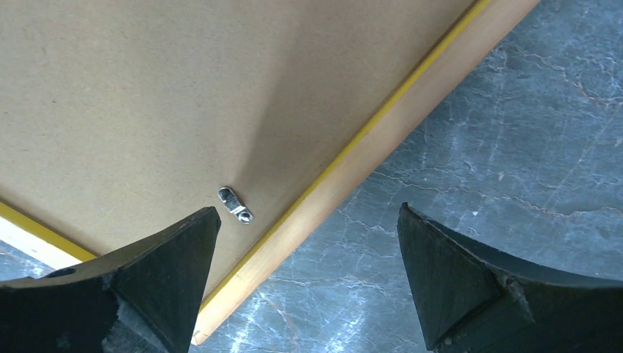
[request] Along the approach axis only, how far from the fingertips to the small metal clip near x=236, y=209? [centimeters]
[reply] In the gripper's forward direction, the gap from the tips to the small metal clip near x=236, y=209 measures 1.0cm.
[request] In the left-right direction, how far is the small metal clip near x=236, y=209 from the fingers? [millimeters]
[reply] The side offset from the fingertips to the small metal clip near x=236, y=209 works out to 36mm left.
